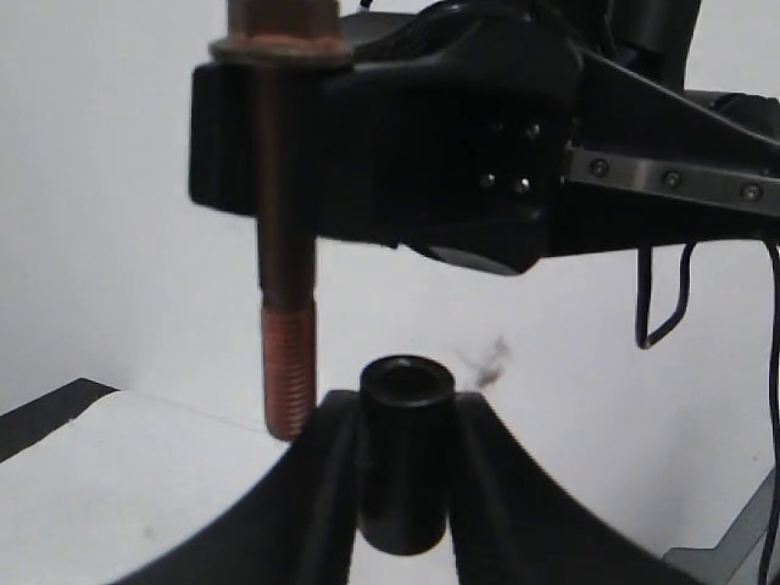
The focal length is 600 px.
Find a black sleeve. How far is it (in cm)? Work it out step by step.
Location: (406, 469)
Edge pixels: (406, 555), (408, 355)
Size in pixels = √((408 − 406)² + (555 − 355)²) = 200 px
Real size ≈ 3.5 cm
Distance from the camera = focal length × real size / size in pixels = 600 × 3.5 / 200 = 10.5 cm
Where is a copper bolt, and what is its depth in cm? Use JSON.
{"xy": [287, 268], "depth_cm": 9.2}
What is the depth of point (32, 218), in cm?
81.4
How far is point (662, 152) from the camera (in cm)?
13.7
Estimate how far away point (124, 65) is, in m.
0.725
